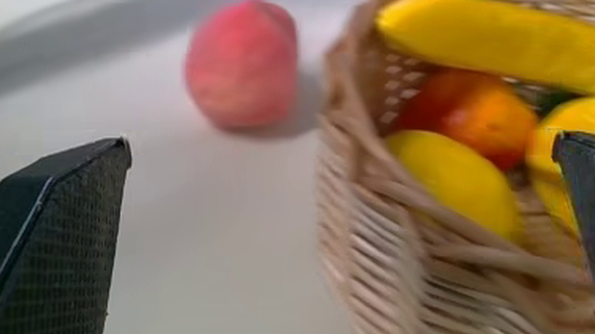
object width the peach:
6 cm
